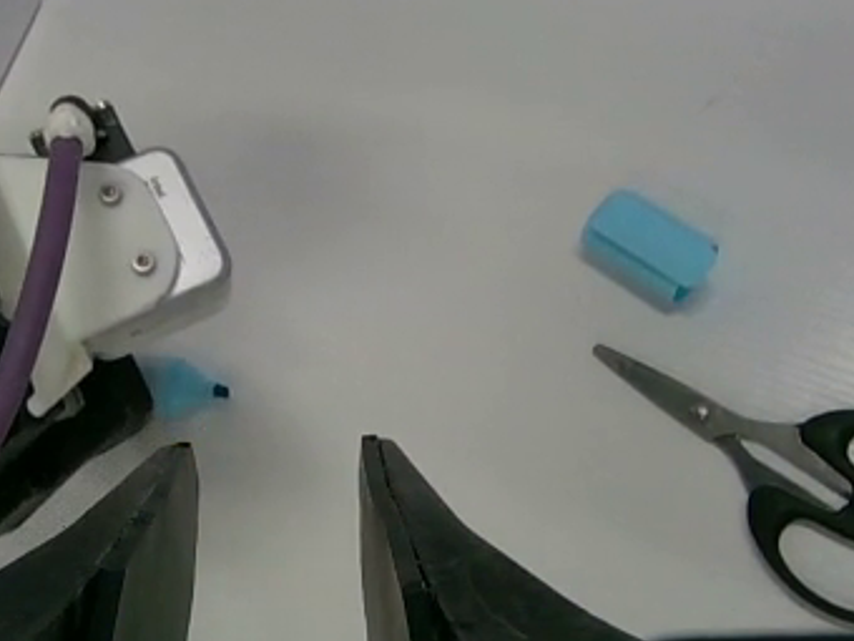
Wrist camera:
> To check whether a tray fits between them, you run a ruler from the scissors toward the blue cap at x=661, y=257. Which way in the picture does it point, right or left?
left
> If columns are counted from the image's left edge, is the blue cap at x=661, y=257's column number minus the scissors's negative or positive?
negative
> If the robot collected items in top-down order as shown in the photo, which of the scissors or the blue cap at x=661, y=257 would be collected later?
the scissors
